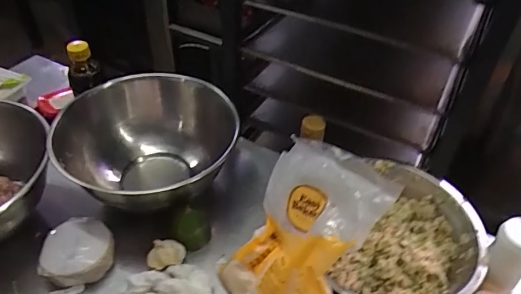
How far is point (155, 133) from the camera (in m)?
0.603
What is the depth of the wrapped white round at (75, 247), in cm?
58.7
